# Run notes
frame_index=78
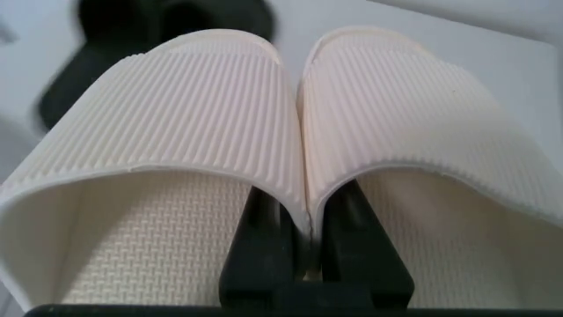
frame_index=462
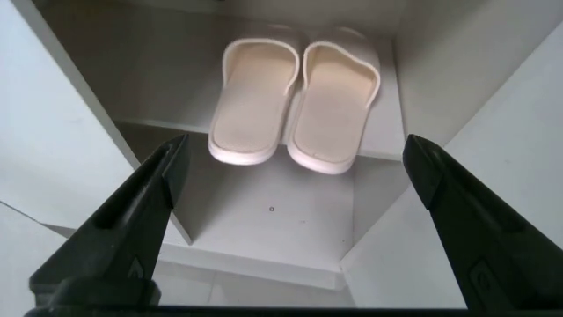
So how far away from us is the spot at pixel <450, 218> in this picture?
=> That's 4 in.
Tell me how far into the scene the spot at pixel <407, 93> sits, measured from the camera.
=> 13 in, roughly.
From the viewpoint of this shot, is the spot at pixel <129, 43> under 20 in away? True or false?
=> True
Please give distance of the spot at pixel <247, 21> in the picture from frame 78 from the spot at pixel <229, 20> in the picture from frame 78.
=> Somewhere around 1 in.
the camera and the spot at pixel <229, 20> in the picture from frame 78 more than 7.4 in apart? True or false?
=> True
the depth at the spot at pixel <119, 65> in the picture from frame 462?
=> Maybe 15 in.
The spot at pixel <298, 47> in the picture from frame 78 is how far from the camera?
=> Estimated at 14 in.
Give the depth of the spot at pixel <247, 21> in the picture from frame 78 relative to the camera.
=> It's 15 in away.
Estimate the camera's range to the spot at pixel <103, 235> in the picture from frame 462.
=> Approximately 3 in.
